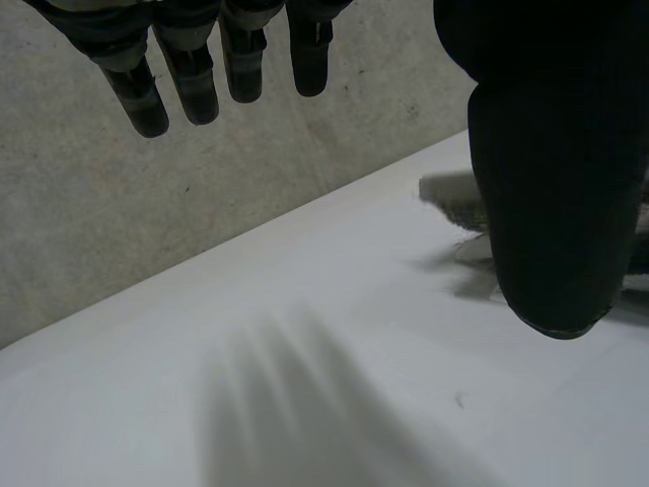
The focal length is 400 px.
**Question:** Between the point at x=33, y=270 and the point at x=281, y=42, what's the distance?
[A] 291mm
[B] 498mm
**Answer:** B

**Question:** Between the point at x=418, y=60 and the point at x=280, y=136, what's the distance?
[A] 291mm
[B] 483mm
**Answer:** A

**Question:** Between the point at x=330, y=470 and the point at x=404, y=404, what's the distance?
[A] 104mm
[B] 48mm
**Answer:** B

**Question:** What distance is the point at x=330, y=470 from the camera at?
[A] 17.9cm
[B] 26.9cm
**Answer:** A

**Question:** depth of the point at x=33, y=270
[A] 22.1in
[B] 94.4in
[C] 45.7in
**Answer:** A

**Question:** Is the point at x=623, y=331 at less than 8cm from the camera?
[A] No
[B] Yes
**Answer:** A

